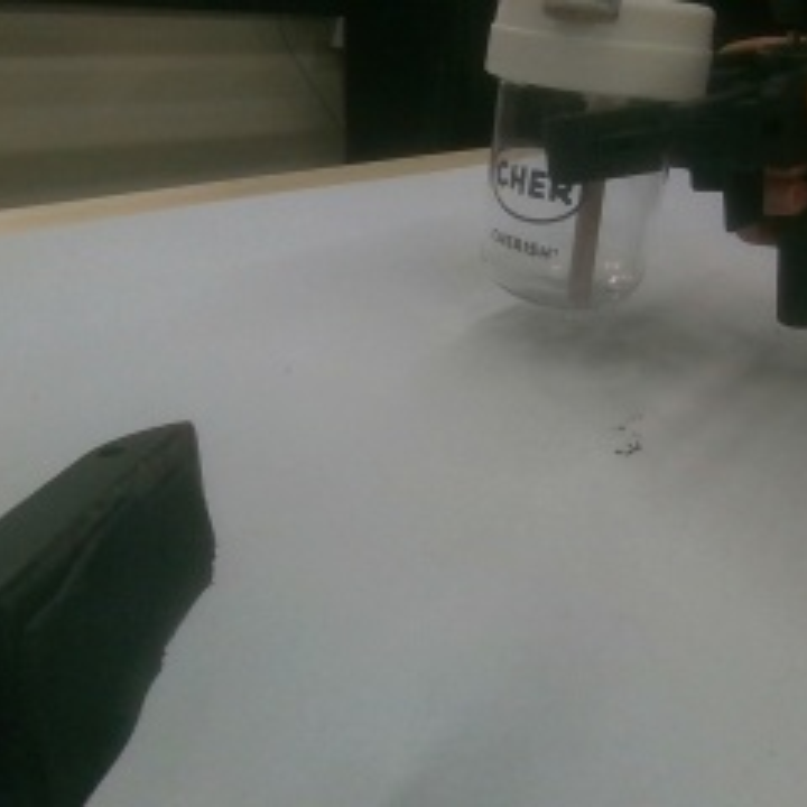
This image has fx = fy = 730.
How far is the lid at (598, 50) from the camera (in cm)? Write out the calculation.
Real size ≈ 7.8 cm
Endpoints: (489, 50), (711, 50)
Size in pixels = 711 - 489 = 222 px
Distance = focal length · real size / size in pixels = 730 · 7.8 / 222 = 25.6 cm
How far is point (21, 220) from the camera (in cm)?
41.8
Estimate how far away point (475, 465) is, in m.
0.248
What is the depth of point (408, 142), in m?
1.495
